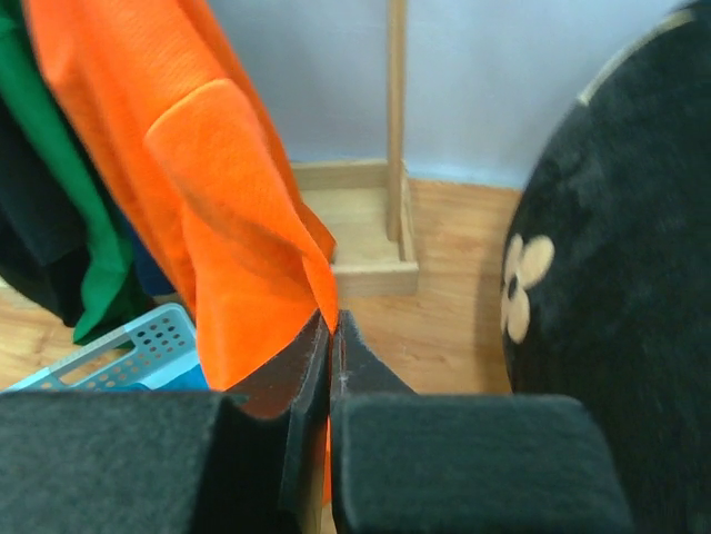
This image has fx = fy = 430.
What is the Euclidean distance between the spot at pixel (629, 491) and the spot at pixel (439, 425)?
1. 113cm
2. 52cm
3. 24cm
3. 24cm
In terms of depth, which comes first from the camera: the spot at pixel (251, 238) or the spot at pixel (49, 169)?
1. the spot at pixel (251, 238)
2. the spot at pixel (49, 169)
1. the spot at pixel (251, 238)
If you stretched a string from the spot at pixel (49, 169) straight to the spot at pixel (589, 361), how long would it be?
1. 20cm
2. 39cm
2. 39cm
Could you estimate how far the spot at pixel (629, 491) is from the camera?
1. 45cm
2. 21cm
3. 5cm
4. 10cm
2. 21cm
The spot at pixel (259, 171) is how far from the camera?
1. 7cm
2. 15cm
2. 15cm
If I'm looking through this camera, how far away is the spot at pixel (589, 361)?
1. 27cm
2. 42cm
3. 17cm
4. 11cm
1. 27cm
